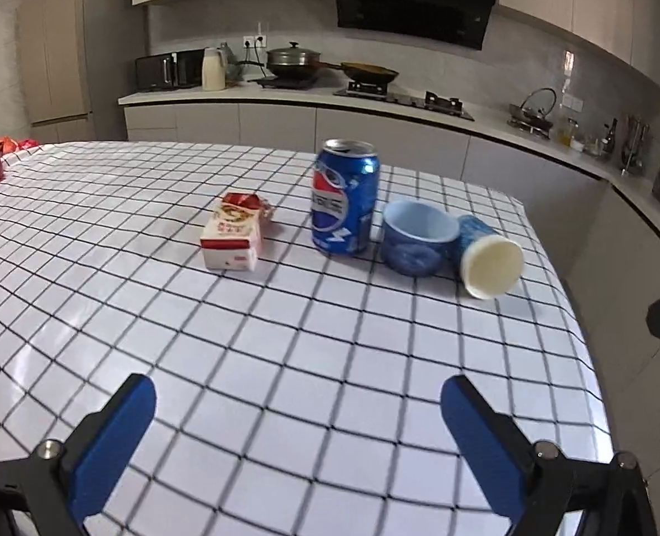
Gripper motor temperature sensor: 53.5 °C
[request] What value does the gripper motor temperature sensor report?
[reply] The gripper motor temperature sensor reports 53.5 °C.
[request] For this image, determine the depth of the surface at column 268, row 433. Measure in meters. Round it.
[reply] 0.20 m
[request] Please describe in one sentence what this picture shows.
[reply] The picture shows a robotic gripper's two blue-padded fingers over a table with a white and black checked surface, on which several drink containers and a small carton stand, with a kitchen counter in the background.
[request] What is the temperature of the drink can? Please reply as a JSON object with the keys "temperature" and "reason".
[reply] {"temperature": null, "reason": "The temperature of the can cannot be determined from a photo."}
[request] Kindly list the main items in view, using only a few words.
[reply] Carton, can, two cups, table, pans, kettle, cabinets.
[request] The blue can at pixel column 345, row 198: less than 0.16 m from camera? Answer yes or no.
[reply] No
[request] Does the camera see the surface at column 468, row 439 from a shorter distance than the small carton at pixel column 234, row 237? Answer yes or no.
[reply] Yes
